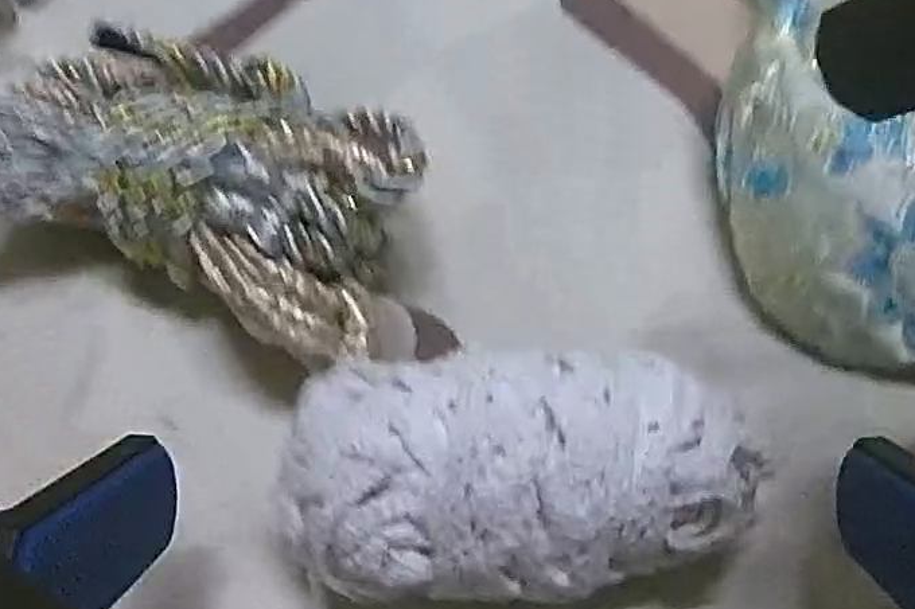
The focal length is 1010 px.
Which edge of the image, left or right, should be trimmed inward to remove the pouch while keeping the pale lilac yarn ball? Right.
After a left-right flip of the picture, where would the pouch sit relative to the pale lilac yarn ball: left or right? Left.
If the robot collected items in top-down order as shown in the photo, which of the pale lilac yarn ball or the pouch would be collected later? The pale lilac yarn ball.
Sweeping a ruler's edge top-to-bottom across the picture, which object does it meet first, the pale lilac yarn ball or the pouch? The pouch.
